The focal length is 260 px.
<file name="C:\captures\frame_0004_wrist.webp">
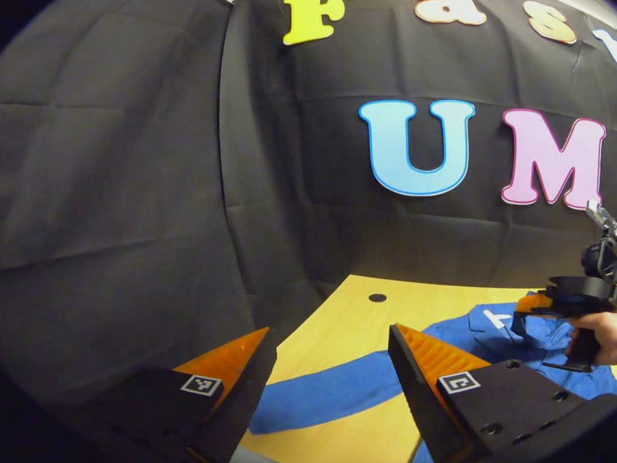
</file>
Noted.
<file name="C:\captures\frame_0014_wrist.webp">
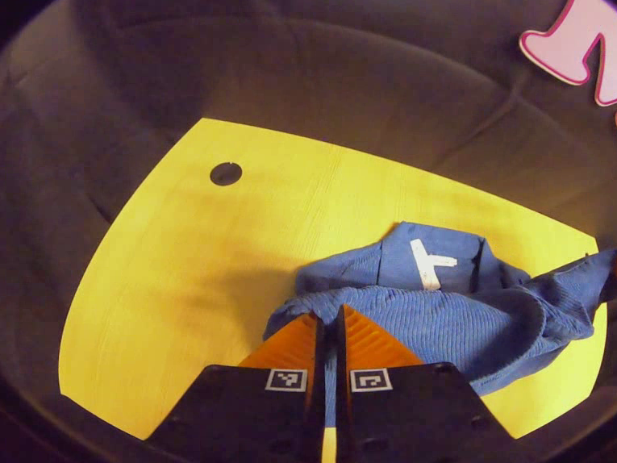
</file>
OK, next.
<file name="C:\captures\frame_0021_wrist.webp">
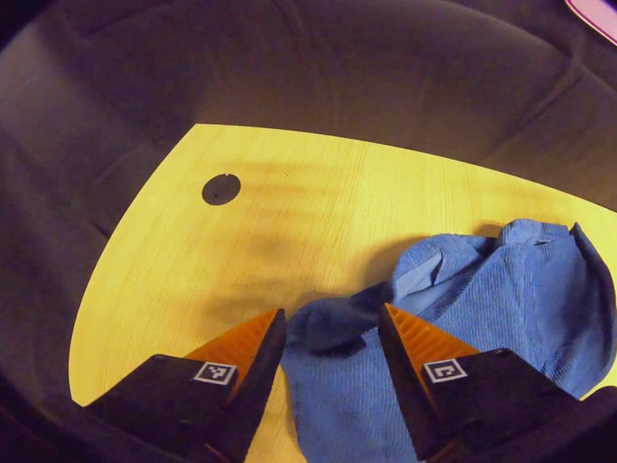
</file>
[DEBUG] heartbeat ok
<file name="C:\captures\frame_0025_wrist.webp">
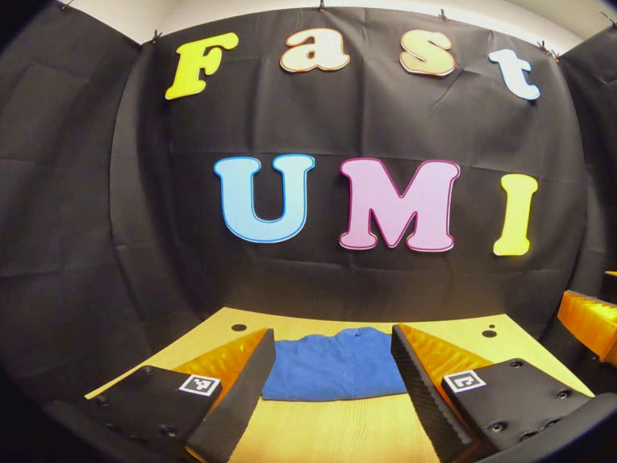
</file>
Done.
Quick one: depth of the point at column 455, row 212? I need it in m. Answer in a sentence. From the viewpoint of this photo, the point at column 455, row 212 is 0.656 metres away.
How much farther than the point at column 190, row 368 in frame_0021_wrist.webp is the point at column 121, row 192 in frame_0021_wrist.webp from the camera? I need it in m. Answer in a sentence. The depth gap between the point at column 190, row 368 in frame_0021_wrist.webp and the farther point at column 121, row 192 in frame_0021_wrist.webp is 0.384 metres.
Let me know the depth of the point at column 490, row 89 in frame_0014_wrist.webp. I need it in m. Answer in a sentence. The distance from the camera to the point at column 490, row 89 in frame_0014_wrist.webp is 0.224 metres.
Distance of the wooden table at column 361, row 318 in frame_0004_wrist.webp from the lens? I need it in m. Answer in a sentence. From where the picture was taken, the wooden table at column 361, row 318 in frame_0004_wrist.webp is about 0.612 metres away.
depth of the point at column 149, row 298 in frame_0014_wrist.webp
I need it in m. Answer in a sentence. Seen from the camera, the point at column 149, row 298 in frame_0014_wrist.webp lies at a depth of 0.334 metres.
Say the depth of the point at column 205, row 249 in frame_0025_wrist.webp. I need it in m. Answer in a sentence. Relative to the camera, the point at column 205, row 249 in frame_0025_wrist.webp sits at a depth of 0.898 metres.
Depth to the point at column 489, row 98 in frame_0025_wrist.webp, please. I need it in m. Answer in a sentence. The camera is separated from the point at column 489, row 98 in frame_0025_wrist.webp by 0.523 metres.
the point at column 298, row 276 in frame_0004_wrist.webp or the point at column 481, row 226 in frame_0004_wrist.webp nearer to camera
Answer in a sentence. Weighing the point at column 298, row 276 in frame_0004_wrist.webp against the point at column 481, row 226 in frame_0004_wrist.webp for camera distance, the nearer is the point at column 481, row 226 in frame_0004_wrist.webp.
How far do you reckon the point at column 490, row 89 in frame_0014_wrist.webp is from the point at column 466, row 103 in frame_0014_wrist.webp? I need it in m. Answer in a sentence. The point at column 466, row 103 in frame_0014_wrist.webp lies at a distance from the point at column 490, row 89 in frame_0014_wrist.webp of about 0.047 metres.
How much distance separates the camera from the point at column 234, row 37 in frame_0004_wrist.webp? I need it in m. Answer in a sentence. Seen from the camera, the point at column 234, row 37 in frame_0004_wrist.webp lies at a depth of 0.650 metres.
